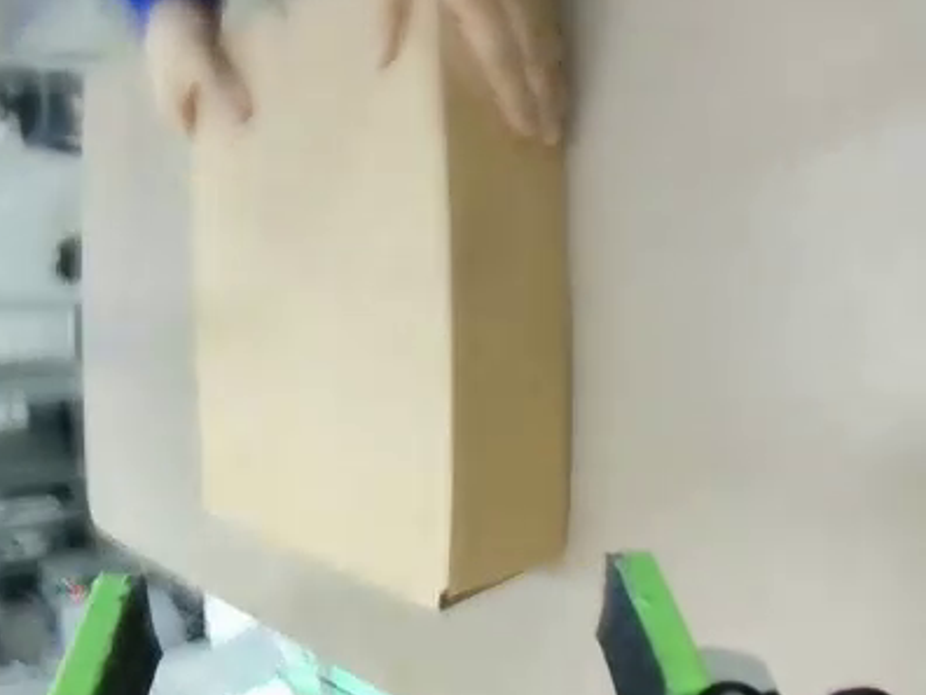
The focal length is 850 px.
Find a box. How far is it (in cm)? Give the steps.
Pixel: (379, 235)
Opposite edges: (371, 0), (391, 591)
Size in the image = sqrt((391 - 371)^2 + (591 - 0)^2) = 591 px
Real size: about 32.2 cm
Depth = focal length * real size / size in the image = 850 * 32.2 / 591 = 46.3 cm
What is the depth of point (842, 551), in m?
0.349
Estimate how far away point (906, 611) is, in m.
0.321
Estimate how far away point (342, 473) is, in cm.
47.8
